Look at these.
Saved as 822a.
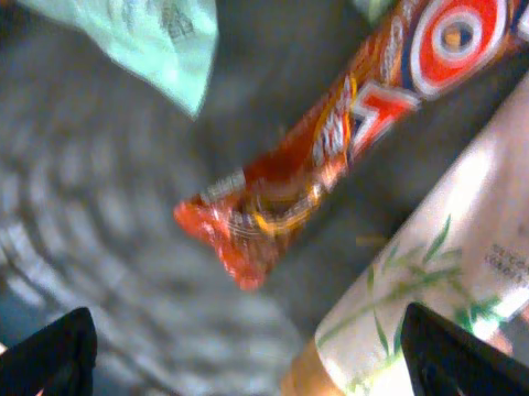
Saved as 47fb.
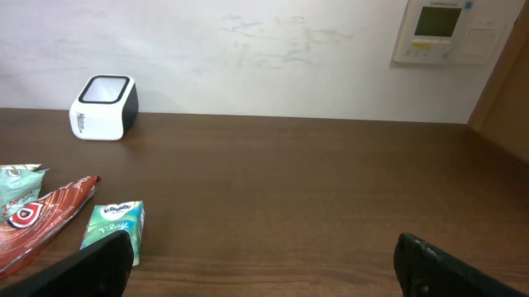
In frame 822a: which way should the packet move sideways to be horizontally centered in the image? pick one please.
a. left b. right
a.
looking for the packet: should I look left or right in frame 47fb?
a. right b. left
b.
